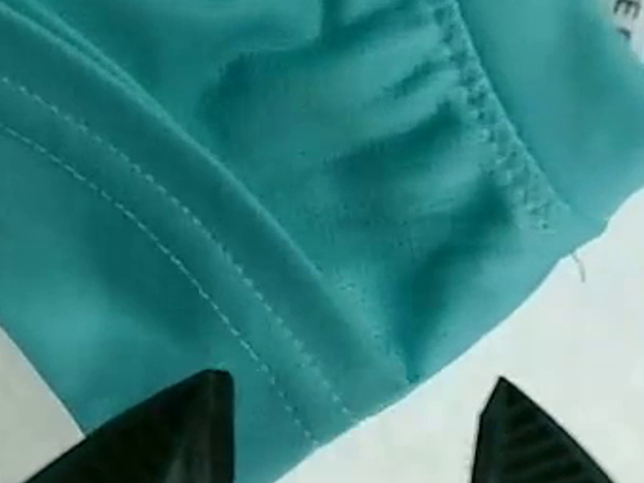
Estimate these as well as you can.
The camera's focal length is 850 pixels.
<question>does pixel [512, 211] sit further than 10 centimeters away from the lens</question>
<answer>yes</answer>
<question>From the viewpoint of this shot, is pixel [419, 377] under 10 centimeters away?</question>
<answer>no</answer>
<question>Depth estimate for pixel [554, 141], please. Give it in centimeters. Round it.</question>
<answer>13 centimeters</answer>
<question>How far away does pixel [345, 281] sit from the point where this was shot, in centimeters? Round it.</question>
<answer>13 centimeters</answer>
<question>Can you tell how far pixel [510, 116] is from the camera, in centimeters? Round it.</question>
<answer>13 centimeters</answer>
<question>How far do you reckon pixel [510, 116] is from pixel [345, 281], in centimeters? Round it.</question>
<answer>3 centimeters</answer>
